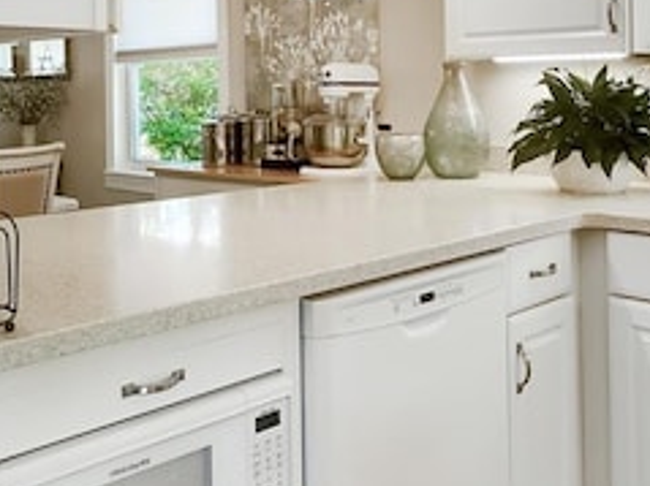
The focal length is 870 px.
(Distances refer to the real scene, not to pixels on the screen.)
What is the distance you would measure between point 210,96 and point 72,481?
360cm

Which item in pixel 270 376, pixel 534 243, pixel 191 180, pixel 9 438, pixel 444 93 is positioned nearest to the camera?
pixel 9 438

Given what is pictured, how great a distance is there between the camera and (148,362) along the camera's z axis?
1.22 m

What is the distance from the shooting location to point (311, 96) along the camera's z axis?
12.6ft

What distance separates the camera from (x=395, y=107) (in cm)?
359

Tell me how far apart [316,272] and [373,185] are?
143 cm

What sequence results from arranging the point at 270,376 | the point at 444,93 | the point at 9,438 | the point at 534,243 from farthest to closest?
the point at 444,93, the point at 534,243, the point at 270,376, the point at 9,438

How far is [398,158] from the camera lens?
2.92 m

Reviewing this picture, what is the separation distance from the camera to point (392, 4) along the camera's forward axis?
353 centimetres

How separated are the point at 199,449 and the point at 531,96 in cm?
215

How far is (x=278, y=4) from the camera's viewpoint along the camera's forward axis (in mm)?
3964

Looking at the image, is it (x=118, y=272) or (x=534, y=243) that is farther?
(x=534, y=243)

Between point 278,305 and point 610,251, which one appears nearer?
point 278,305

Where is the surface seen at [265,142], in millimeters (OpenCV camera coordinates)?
(-272, -453, 3847)

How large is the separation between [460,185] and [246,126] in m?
1.38

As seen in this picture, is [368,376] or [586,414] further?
[586,414]

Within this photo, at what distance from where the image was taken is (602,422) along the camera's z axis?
2.22m

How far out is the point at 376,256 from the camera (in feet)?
5.11

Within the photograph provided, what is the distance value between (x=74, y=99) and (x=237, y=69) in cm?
135

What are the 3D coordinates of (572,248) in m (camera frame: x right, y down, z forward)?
(0.61, 0.01, 2.19)

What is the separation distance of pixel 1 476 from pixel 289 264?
1.99 ft

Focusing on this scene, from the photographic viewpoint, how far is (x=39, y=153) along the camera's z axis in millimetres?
4117

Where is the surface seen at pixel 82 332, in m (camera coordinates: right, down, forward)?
(-0.30, 0.11, 1.08)
